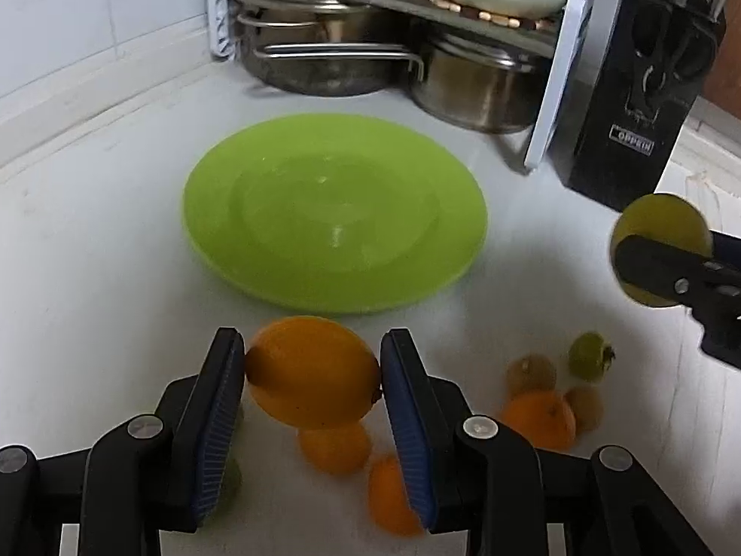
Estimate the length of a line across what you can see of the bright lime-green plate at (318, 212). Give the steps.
True size ≈ 21.6 cm
Edges: (184, 213), (486, 213)
Size in pixels = 486 - 184 = 302 px
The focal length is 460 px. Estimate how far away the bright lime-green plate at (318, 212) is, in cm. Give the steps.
Distance = focal length · true size / size in pixels = 460 · 21.6 / 302 = 32.9 cm
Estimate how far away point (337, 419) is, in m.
0.115
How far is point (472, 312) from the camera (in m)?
0.280
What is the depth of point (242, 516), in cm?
18.5
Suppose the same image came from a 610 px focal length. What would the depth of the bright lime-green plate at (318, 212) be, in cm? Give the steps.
Distance = focal length · true size / size in pixels = 610 · 21.6 / 302 = 43.6 cm
